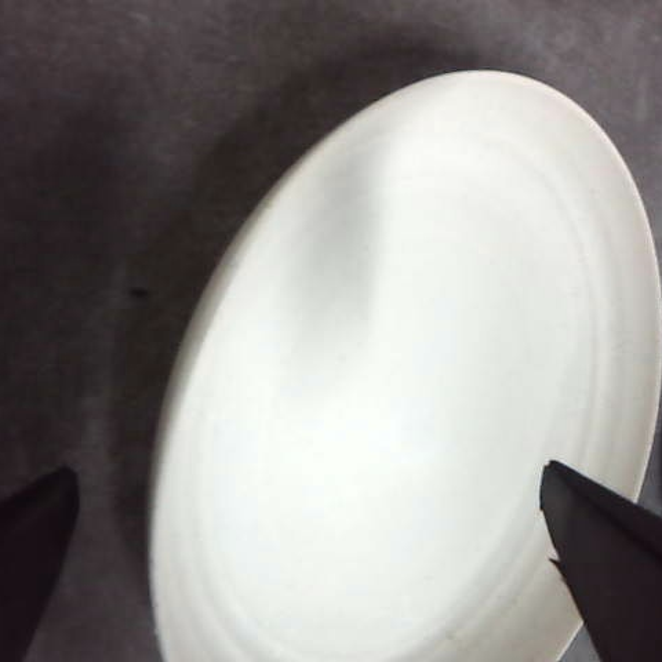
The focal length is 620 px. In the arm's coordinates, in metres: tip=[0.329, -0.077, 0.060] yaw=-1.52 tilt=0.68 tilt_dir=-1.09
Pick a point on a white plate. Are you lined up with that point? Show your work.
White plate: at (429, 320)
Going straight down, the gripper lands at: (226, 441)
Offset right in the picture ≈ 0.071 m
Offset up in the picture ≈ 0.026 m
Picture right, in the arm's axes = (cos(yaw), sin(yaw)) = (cos(-1.52), sin(-1.52)) = (0.051, -0.999)
Picture up, in the arm's axes = (-sin(yaw), cos(yaw)) = (0.999, 0.051)
Move = offset right * picture right + offset up * picture up = 0.071 * (0.051, -0.999) + 0.026 * (0.999, 0.051) = (0.030, -0.070) m
Target = tip + move = (0.329, -0.077) + (0.030, -0.070) = (0.359, -0.147) m
Distance to move = sqrt(0.030^2 + (-0.070)^2) = 0.076 m
Lined up (within 0.02 m)? 0.076 >= 0.02, so no
